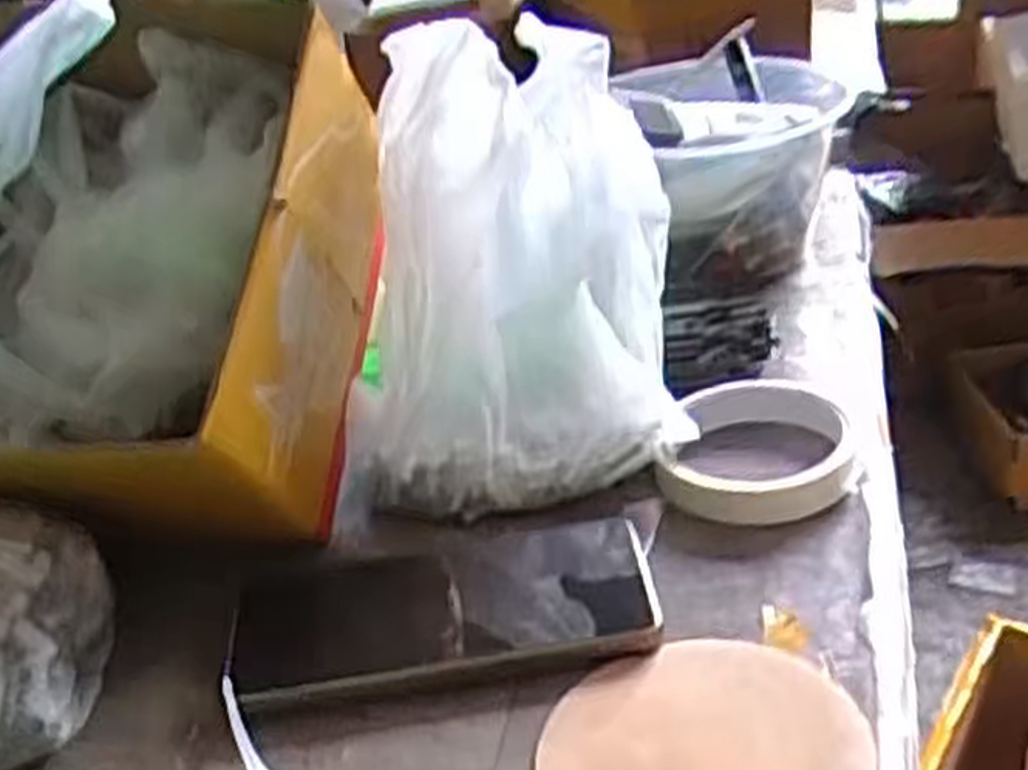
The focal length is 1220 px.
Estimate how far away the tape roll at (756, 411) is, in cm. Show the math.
Endpoints: (656, 461), (857, 461)
Actual size ~ 8.9 cm
Size in the image = 857 - 656 = 201 px
Depth = focal length * actual size / size in the image = 1220 * 8.9 / 201 = 54.0 cm
